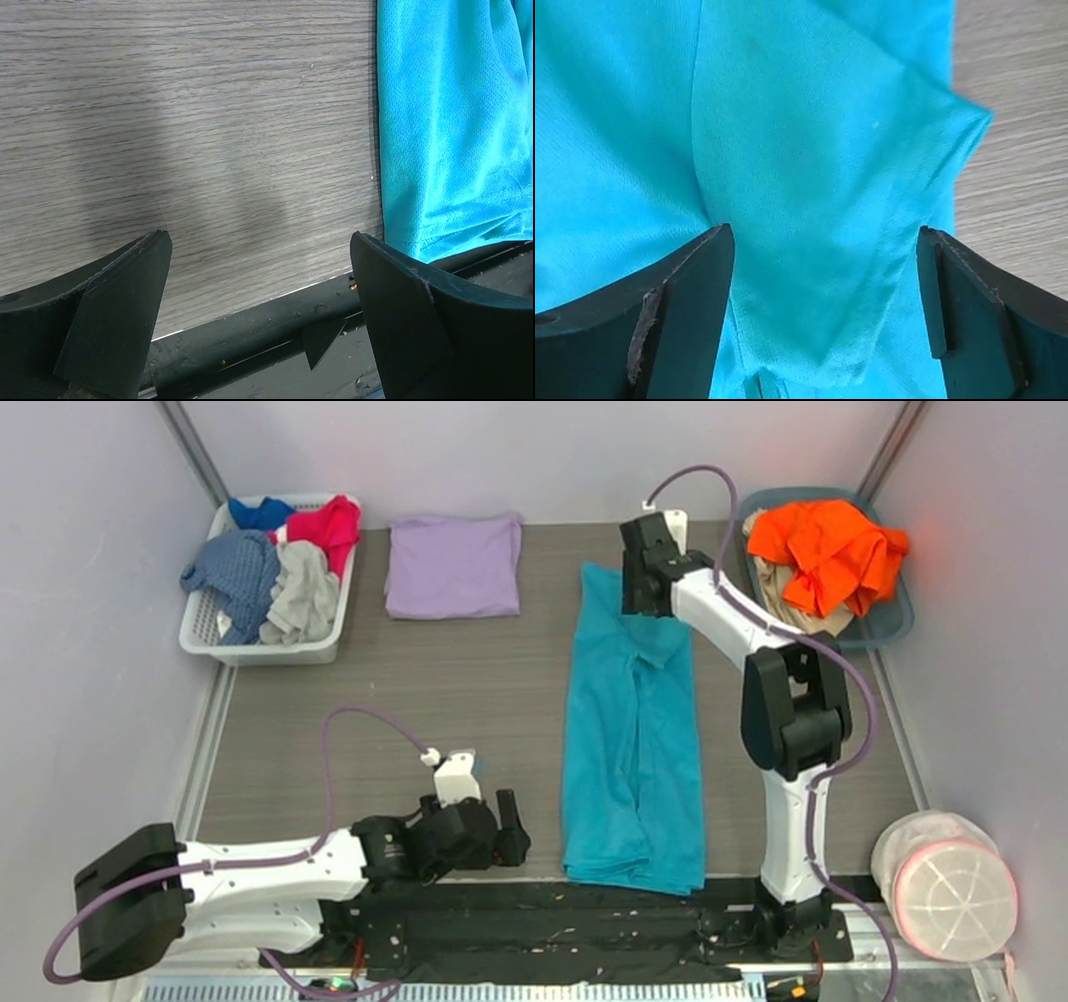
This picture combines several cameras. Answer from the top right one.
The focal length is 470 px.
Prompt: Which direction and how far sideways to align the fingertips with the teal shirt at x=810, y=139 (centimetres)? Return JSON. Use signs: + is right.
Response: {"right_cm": -0.8}

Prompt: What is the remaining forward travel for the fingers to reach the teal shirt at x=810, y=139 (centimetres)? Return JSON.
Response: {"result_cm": 6.5}

